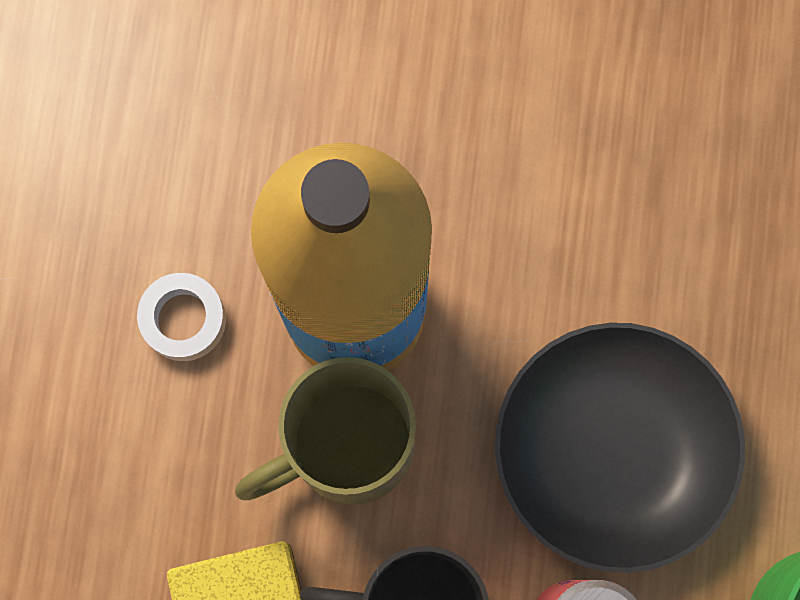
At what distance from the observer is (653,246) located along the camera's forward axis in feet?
3.378

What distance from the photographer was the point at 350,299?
0.774 meters

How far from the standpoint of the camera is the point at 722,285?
1025mm

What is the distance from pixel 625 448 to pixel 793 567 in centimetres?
12.6

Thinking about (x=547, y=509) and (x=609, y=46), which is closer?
(x=547, y=509)

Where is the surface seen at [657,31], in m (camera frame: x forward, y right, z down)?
(1.054, 0.166, -0.173)

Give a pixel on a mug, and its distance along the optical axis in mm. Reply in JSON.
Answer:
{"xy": [341, 434], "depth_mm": 1006}

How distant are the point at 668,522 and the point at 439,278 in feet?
0.674

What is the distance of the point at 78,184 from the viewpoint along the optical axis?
3.402ft

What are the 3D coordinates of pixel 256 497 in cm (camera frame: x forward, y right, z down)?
(95.9, -8.4, 11.6)

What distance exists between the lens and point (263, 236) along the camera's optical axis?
78.1 centimetres

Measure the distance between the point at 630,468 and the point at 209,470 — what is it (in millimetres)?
258

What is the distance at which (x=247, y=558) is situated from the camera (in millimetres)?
964

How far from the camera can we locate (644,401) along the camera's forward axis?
3.310 feet

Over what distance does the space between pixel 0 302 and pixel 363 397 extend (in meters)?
0.235

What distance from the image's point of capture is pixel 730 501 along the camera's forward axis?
3.178ft

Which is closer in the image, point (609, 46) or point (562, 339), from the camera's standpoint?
point (562, 339)
